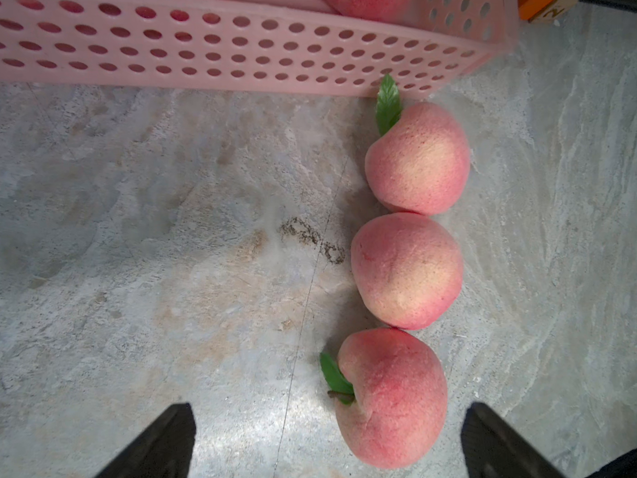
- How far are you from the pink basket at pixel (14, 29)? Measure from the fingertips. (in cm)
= 20.4
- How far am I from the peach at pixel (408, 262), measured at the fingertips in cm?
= 11.2
